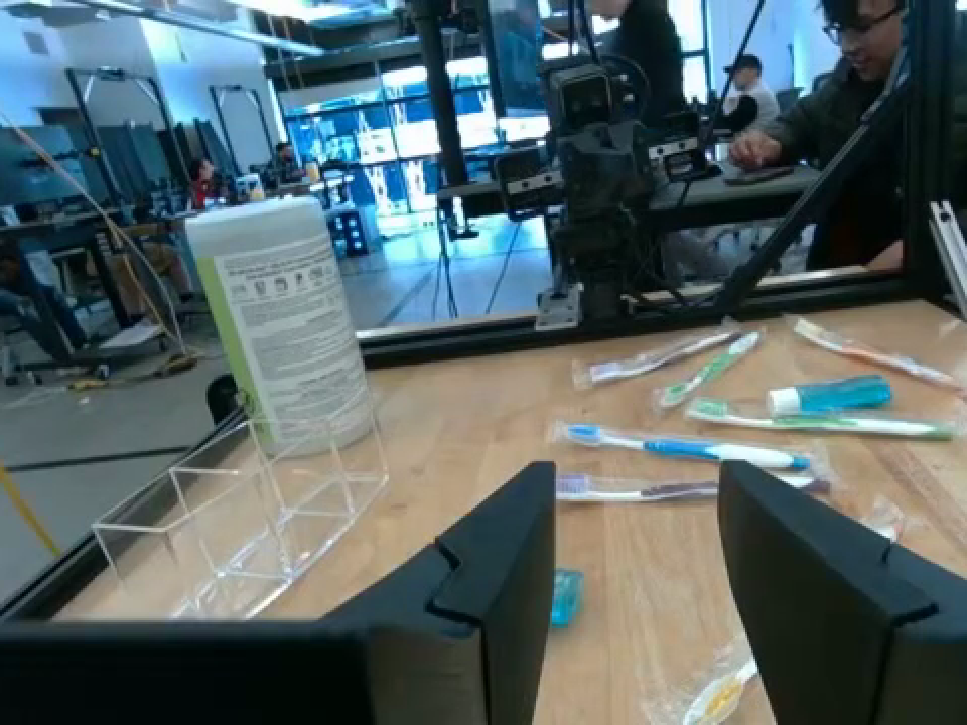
Width of the white bottle at (260, 242) greater than 2 inches? Yes or no?

Yes

Measure the white bottle at (260, 242) for me, longest side. (in inches) Leave out the unit.

8.1

What's the distance from my viewpoint to the white bottle at (260, 242)? (in inches) Leave out the unit.

19.8

